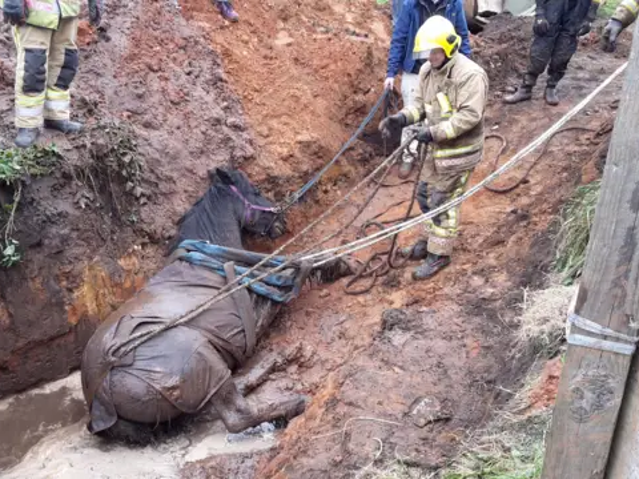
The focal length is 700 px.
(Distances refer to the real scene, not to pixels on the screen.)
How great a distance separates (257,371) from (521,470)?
2776 millimetres

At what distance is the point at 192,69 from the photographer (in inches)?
284

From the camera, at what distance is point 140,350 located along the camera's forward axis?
4.52m

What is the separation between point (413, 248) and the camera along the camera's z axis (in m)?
5.95

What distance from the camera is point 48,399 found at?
17.4 feet

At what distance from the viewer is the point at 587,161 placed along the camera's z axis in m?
5.87

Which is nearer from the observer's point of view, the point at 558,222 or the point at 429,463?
the point at 429,463

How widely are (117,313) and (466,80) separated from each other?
9.78 feet

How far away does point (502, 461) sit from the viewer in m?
2.99

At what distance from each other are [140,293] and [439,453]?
263cm

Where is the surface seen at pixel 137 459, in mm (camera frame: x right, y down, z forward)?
(-1212, 1470, 4584)

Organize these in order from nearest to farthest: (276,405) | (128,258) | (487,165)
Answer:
1. (276,405)
2. (128,258)
3. (487,165)

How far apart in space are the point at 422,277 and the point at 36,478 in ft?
10.3

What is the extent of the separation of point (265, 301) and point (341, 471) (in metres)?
2.17

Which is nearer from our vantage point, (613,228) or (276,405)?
(613,228)

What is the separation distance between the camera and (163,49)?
7190 millimetres

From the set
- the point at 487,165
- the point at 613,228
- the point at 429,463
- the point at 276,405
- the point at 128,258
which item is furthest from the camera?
the point at 487,165

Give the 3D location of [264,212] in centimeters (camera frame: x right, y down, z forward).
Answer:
(-50, -25, 624)

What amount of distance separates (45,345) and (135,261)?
1008 mm

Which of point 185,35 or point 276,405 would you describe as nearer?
point 276,405

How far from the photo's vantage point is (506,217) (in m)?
6.05

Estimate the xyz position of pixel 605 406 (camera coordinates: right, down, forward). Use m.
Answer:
(0.76, 0.44, 1.90)

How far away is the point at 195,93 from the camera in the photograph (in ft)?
23.2
